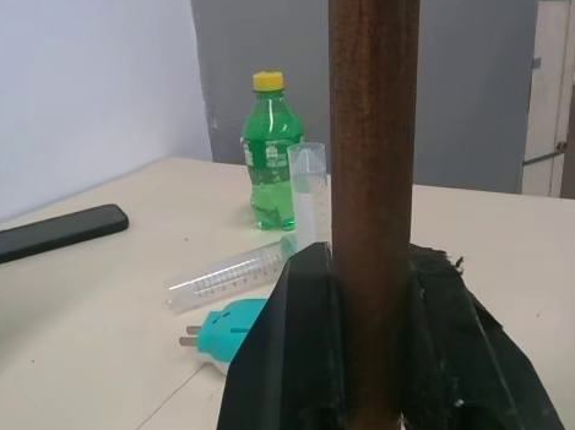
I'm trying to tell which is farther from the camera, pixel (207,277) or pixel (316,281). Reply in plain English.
Ranking pixel (207,277) and pixel (316,281) by depth, the farther comes out as pixel (207,277).
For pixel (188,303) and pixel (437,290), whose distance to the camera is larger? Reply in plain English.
Measured from the camera, the farther of pixel (188,303) and pixel (437,290) is pixel (188,303).
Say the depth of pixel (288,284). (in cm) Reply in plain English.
In this image, the depth of pixel (288,284) is roughly 7.3 cm.
